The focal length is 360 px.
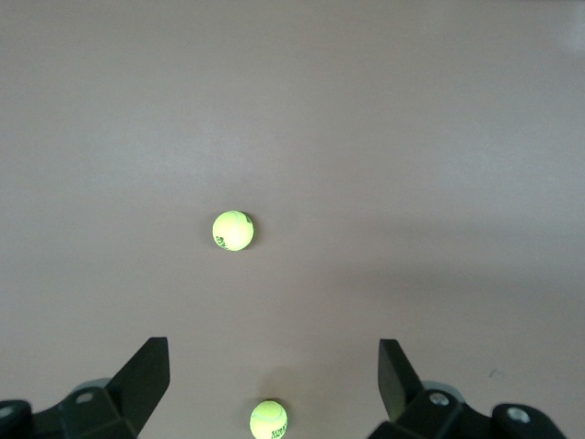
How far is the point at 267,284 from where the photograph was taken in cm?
65.1

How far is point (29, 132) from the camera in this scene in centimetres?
63.4

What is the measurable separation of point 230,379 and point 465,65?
0.701 metres

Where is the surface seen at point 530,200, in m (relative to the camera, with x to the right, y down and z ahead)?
(0.419, -0.033, 0.620)

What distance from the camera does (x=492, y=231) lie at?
628 mm

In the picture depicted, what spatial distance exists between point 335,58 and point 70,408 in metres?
0.615

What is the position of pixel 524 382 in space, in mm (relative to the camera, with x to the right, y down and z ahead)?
(436, 305, 656)

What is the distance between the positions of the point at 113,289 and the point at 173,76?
0.399m

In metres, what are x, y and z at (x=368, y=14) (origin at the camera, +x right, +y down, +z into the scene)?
(0.128, -0.342, 0.595)

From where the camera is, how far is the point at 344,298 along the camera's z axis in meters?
0.649

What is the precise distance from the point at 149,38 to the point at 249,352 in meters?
0.585

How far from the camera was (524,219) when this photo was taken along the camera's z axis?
624 millimetres

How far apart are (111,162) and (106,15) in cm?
24.7

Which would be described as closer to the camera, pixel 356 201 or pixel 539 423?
pixel 539 423

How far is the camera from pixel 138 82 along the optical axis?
619mm

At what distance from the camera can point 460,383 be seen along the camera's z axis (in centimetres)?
66.0

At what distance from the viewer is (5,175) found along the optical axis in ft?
2.110

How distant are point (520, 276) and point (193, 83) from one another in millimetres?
673

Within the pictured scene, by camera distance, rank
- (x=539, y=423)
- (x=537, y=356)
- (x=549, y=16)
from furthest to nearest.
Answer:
(x=537, y=356), (x=549, y=16), (x=539, y=423)

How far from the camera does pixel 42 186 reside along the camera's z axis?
2.111ft

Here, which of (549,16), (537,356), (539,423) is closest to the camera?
(539,423)

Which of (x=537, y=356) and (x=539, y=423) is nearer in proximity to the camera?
(x=539, y=423)
